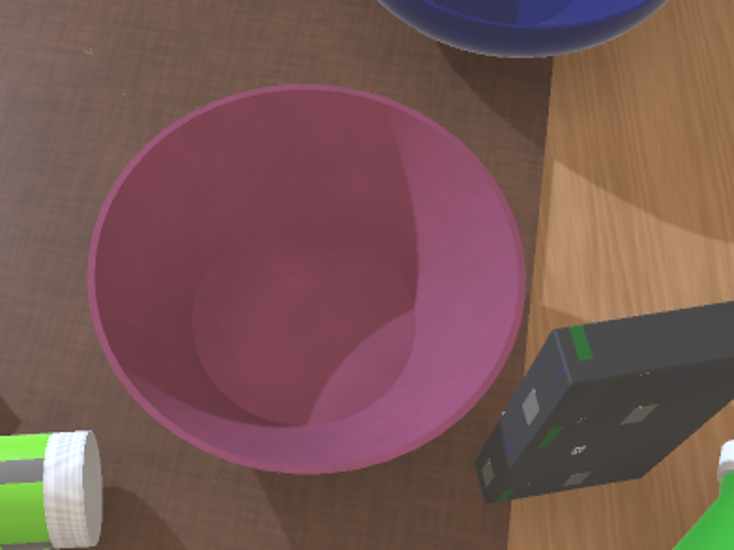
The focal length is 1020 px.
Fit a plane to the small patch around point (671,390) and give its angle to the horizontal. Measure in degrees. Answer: 90°.
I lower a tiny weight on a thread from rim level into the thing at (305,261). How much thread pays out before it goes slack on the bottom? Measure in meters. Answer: 0.055 m.
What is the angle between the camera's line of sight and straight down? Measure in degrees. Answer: 27°.
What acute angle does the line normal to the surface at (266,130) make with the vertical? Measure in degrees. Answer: 59°.
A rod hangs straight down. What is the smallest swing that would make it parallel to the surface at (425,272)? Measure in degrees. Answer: 33°.
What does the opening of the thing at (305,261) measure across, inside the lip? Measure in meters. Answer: 0.170 m.
